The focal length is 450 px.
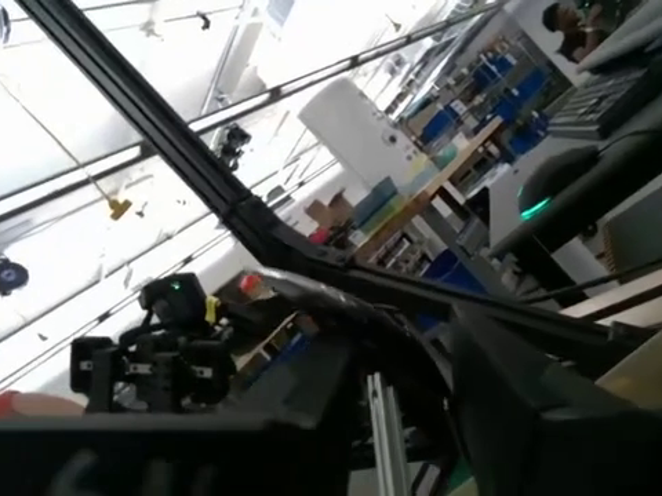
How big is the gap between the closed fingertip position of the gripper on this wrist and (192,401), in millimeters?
425

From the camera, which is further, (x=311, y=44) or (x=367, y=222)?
(x=311, y=44)

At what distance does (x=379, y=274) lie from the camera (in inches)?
13.34

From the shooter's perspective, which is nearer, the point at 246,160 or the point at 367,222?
the point at 367,222

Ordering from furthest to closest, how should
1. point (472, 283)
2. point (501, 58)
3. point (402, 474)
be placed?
1. point (501, 58)
2. point (472, 283)
3. point (402, 474)

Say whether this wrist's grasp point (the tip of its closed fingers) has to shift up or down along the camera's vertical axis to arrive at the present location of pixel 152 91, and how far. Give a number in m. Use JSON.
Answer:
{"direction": "up", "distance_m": 0.156}

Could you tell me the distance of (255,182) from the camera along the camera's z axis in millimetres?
4620

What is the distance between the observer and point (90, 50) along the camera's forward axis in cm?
39.9

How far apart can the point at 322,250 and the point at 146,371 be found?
24.1 centimetres

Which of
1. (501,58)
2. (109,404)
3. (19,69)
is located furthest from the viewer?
(501,58)

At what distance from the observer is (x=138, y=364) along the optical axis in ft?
1.552

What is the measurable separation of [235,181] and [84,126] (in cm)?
325.7

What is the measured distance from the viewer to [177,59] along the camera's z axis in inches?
138.71

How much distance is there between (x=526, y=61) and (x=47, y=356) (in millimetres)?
5197

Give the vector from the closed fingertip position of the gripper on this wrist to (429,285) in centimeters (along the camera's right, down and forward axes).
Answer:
(5.5, 0.8, 21.1)

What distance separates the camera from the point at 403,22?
428.2cm

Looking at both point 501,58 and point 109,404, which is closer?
point 109,404

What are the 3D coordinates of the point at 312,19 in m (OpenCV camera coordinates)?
(-0.147, -1.858, 3.640)

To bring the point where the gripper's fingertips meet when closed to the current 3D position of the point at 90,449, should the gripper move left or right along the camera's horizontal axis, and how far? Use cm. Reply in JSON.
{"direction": "left", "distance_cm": 3.6}

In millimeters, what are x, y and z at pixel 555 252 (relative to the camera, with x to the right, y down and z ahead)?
(290, 6, 558)

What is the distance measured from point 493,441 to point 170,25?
12.260ft

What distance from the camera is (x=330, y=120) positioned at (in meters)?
4.159

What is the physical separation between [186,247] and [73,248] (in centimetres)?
94.8

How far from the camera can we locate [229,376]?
20.14 inches

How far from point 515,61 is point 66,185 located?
4049 millimetres

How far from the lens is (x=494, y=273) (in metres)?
1.971

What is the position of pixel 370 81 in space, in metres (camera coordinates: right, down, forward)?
(0.421, -1.751, 4.688)
